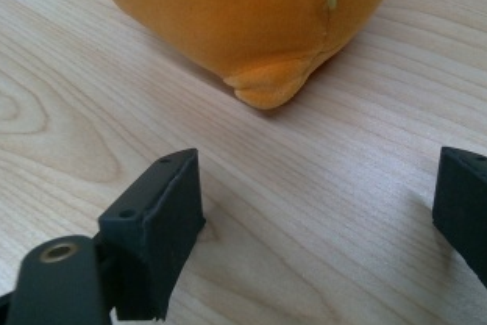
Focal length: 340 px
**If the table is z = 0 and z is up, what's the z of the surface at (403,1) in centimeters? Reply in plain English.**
Its height is 0.0 cm.

